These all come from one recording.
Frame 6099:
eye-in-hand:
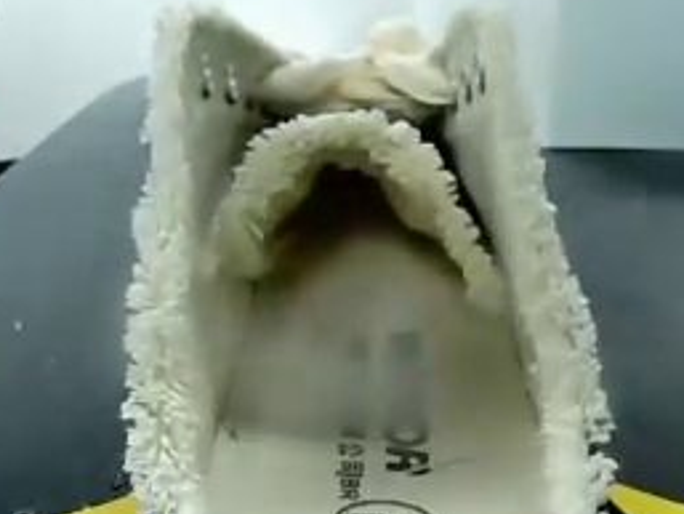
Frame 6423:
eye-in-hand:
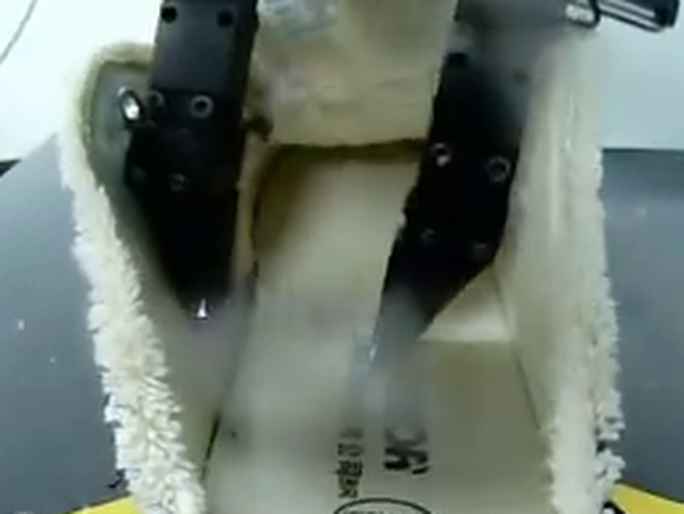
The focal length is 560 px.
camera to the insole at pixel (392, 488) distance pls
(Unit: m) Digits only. 0.097
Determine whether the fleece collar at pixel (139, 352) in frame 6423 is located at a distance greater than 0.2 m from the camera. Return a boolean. false
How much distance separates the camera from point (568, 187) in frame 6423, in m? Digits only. 0.093
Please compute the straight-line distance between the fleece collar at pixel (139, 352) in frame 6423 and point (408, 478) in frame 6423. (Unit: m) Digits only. 0.054
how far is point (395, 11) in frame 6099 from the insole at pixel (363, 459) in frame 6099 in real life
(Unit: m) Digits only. 1.505
